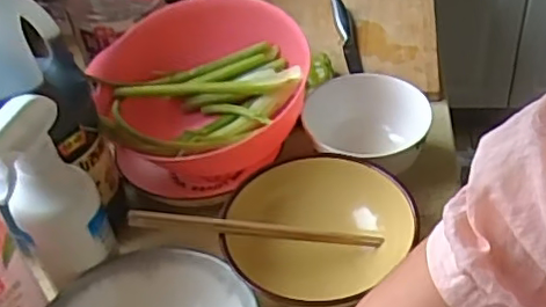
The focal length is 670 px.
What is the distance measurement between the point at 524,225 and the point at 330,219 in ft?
1.19

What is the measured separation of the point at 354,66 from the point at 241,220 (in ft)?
1.12

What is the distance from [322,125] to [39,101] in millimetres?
294

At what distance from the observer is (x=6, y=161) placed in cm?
53.1

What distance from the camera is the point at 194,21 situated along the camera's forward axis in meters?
0.74

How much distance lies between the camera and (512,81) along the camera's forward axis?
76.82 inches

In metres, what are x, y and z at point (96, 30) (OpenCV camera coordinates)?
(-0.181, -0.132, 0.788)

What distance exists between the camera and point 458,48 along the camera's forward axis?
176.1 cm

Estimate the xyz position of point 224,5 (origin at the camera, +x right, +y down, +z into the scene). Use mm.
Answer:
(-46, -153, 729)

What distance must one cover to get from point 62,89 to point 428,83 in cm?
43.1

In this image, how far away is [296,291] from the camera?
65.3cm

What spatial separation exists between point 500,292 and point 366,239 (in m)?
0.36

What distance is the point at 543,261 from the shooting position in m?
0.30

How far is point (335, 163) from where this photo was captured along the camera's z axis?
67.9 cm

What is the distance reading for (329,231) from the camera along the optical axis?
660mm

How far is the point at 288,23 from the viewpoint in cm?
73.1

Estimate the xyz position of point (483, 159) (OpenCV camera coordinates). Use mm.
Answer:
(103, 3, 318)
